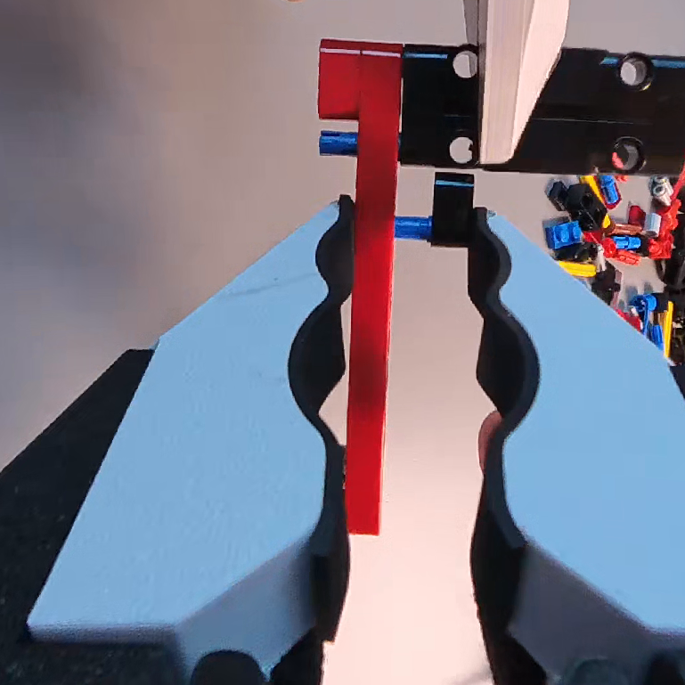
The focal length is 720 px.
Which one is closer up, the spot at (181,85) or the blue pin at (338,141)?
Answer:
The blue pin at (338,141)
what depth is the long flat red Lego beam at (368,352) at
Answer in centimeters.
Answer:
14.4 cm
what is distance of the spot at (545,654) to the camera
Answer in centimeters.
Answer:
7.5 cm
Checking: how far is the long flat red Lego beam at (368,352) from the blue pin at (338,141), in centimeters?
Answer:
4.2 cm
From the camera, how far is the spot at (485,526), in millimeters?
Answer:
80 mm
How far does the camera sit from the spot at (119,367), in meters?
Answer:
0.097 m
